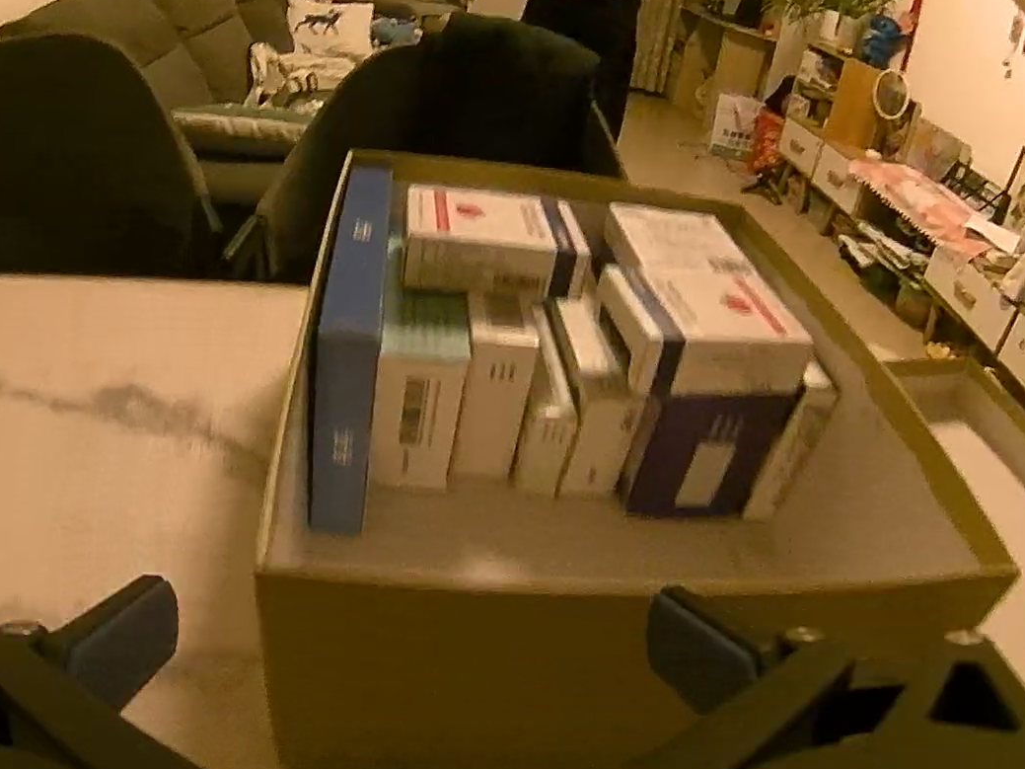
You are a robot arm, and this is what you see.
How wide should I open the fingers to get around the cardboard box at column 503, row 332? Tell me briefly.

That'd be about 1.1 inches.

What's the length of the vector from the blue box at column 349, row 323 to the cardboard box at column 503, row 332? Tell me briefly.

About 3.1 inches, straight-line.

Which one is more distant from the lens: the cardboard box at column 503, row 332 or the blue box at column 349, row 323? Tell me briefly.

The cardboard box is the farther one.

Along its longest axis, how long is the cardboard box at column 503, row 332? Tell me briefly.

3.2 inches or so.

